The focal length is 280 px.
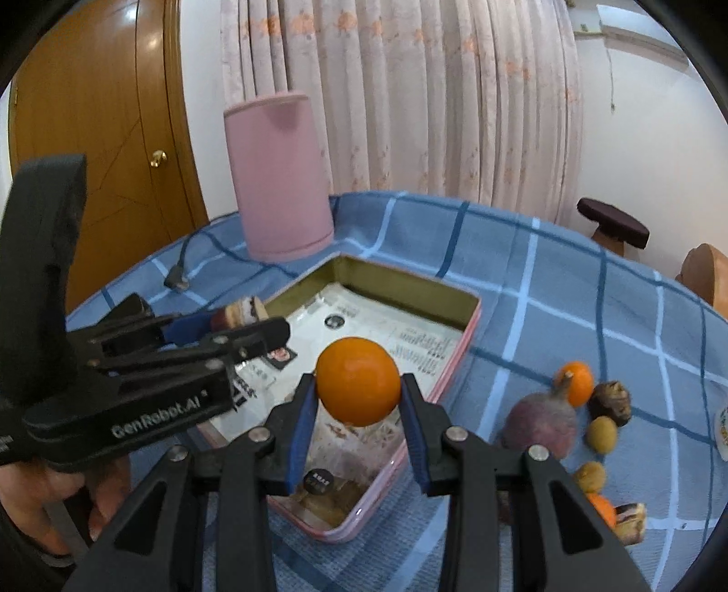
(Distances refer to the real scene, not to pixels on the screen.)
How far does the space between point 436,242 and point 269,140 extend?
0.814ft

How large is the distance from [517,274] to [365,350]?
270mm

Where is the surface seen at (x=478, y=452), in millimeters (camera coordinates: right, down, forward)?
(36, 41, 68)

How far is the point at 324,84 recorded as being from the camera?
75.9 centimetres

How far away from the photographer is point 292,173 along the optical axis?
12.21 inches

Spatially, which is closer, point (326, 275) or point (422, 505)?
point (422, 505)

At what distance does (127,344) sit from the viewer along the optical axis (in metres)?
0.117

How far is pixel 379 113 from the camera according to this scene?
892 mm

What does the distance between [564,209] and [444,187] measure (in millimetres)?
1425

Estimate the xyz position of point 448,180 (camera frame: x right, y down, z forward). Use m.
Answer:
(0.462, -0.658, 1.226)

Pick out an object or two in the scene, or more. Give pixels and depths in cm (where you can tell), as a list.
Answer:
- orange [358, 380]: 10.2 cm
- stool [612, 223]
- brown fruit [612, 401]
- purple fruit [539, 424]: 12.2 cm

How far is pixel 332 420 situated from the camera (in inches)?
7.19

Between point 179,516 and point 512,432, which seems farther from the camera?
point 512,432

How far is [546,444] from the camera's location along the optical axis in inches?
4.54

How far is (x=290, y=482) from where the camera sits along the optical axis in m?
0.065

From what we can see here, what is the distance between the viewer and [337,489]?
0.466 ft

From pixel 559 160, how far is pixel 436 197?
6.504ft

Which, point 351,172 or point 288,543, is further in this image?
point 351,172
